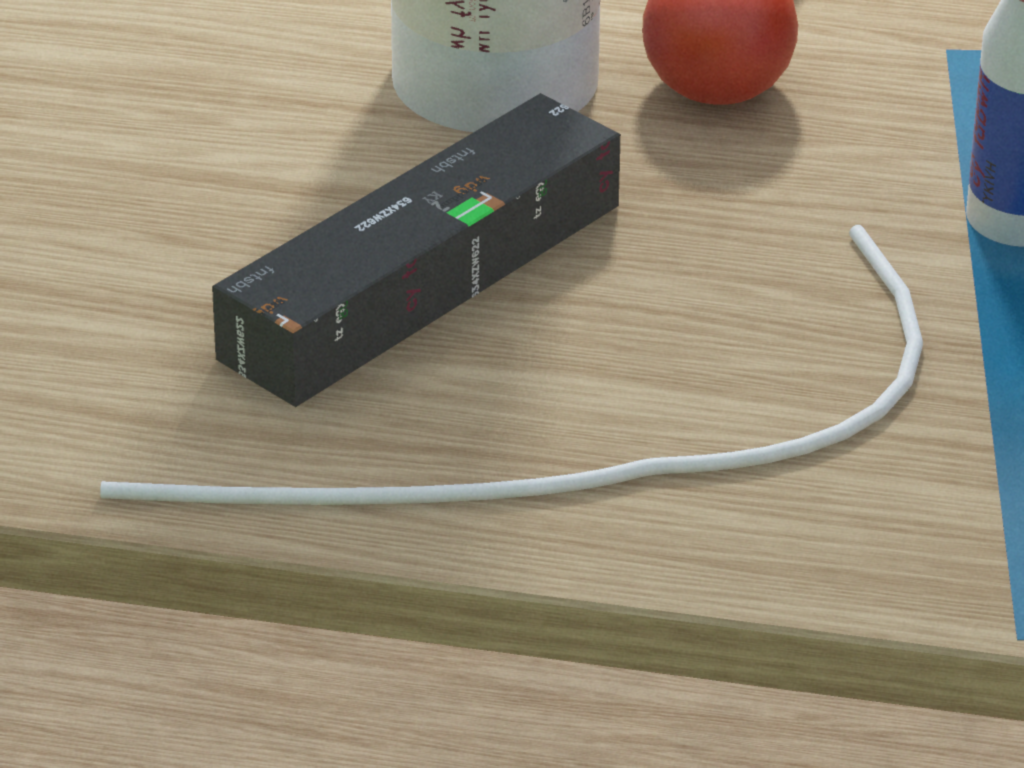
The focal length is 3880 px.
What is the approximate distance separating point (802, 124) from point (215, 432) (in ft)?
1.032

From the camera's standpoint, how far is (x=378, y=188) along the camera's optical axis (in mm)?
1520

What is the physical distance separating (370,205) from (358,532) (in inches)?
6.29

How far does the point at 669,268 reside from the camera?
5.057 ft

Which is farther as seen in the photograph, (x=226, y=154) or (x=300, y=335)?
(x=226, y=154)

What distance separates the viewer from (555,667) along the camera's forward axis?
267.0cm

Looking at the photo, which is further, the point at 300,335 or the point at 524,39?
the point at 524,39

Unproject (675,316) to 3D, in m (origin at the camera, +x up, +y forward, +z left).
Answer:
(0.026, 1.516, -0.064)

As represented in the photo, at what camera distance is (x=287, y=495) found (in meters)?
1.417

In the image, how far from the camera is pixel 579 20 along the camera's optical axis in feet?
5.259

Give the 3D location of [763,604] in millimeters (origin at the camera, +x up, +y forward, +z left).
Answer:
(-78, 1379, -89)

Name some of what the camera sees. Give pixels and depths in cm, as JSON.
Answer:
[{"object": "box", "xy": [415, 249], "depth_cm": 148.7}]

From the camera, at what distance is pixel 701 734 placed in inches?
103.01

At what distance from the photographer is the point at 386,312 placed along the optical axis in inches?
58.44

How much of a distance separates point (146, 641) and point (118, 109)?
110.2 cm

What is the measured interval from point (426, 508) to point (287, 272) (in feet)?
0.383

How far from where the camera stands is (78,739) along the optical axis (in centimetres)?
260.8
